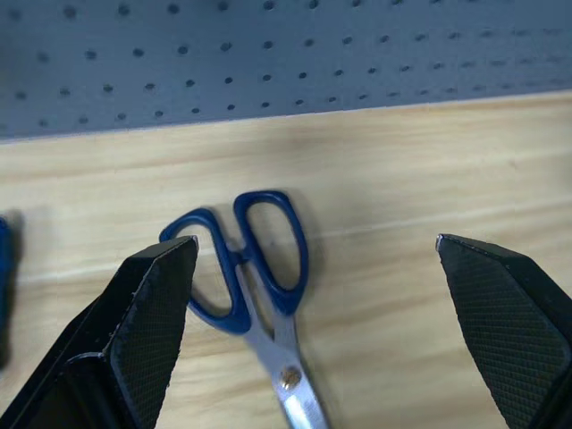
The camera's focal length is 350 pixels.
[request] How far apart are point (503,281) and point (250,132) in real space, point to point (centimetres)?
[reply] 20.5
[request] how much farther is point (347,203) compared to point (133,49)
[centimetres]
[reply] 3.9
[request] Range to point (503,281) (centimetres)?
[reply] 7.4
